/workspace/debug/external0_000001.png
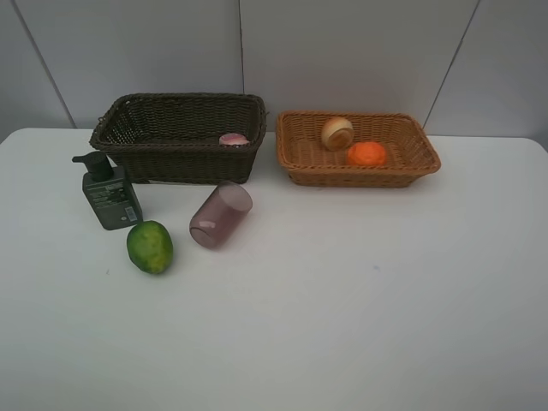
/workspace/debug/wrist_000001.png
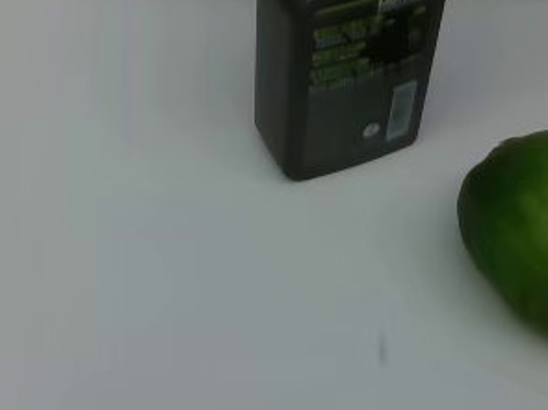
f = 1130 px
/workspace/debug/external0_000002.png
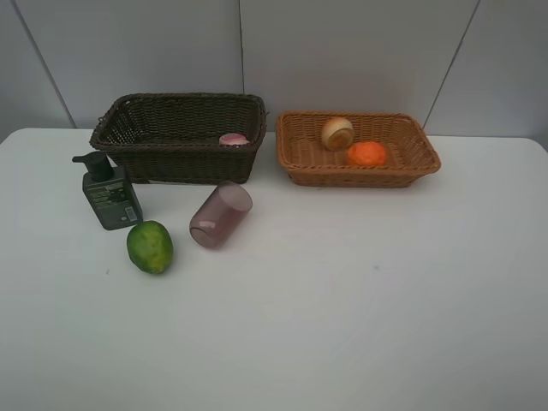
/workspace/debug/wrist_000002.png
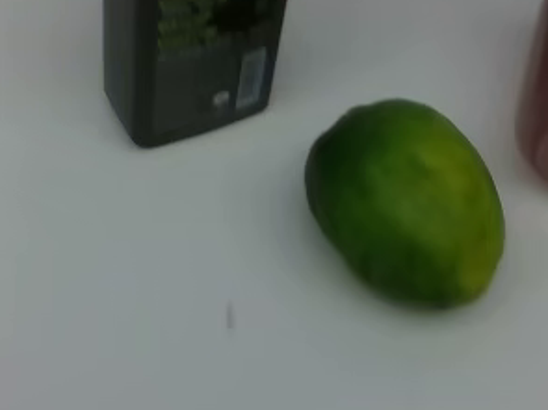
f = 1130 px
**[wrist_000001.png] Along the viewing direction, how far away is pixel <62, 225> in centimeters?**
38.9 cm

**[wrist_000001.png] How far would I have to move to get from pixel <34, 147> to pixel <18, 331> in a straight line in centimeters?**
8.1 cm

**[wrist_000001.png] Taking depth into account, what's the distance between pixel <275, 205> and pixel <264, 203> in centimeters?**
0.4 cm

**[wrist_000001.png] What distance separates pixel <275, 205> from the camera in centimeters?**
39.7 cm

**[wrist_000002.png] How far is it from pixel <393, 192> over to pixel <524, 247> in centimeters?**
7.0 cm

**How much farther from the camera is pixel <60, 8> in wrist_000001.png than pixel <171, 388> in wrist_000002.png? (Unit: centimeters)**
12.7 cm

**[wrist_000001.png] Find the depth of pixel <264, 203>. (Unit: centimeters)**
39.7 cm

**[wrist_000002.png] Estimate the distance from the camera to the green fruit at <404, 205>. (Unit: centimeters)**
33.2 cm

